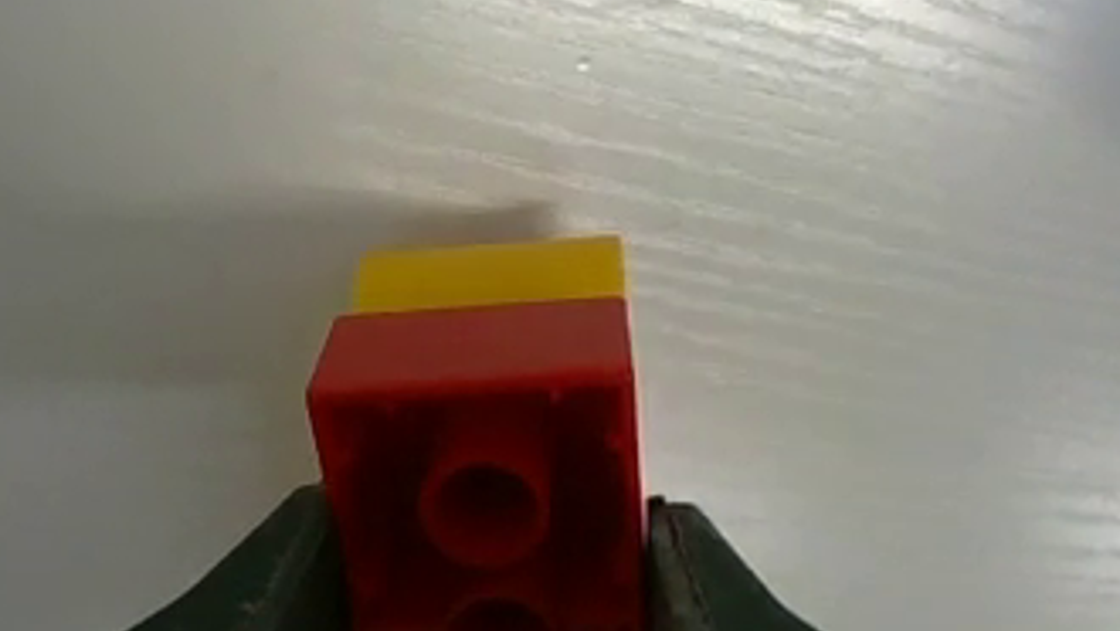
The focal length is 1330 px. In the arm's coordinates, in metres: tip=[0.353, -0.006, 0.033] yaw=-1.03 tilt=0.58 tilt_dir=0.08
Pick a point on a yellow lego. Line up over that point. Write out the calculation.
Yellow lego: at (537, 269)
Where the gripper would land: (502, 519)
Error right in the image: about 0.007 m
Error up in the image: about 0.026 m
Image right, in the arm's axes = (cos(yaw), sin(yaw)) = (cos(-1.03), sin(-1.03)) = (0.515, -0.857)
Image up, in the arm's axes = (-sin(yaw), cos(yaw)) = (0.857, 0.515)
Move = error right * image right + error up * image up = 0.007 * (0.515, -0.857) + 0.026 * (0.857, 0.515) = (0.026, 0.007) m
New position = tip + move = (0.353, -0.006) + (0.026, 0.007) = (0.379, 0.001) m
Length of the move = sqrt(0.026^2 + 0.007^2) = 0.027 m
Lined up already (within 0.02 m)? 0.027 >= 0.02, so no
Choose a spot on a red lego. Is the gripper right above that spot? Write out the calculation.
Red lego: at (476, 439)
Where the gripper would land: (502, 519)
Error right in the image: about -0.005 m
Error up in the image: about 0.016 m
Image right, in the arm's axes = (cos(yaw), sin(yaw)) = (cos(-1.03), sin(-1.03)) = (0.515, -0.857)
Image up, in the arm's axes = (-sin(yaw), cos(yaw)) = (0.857, 0.515)
Move = error right * image right + error up * image up = -0.005 * (0.515, -0.857) + 0.016 * (0.857, 0.515) = (0.011, 0.013) m
New position = tip + move = (0.353, -0.006) + (0.011, 0.013) = (0.364, 0.007) m
Length of the move = sqrt(0.011^2 + 0.013^2) = 0.017 m
Lined up (within 0.02 m)? 0.017 < 0.02, so yes
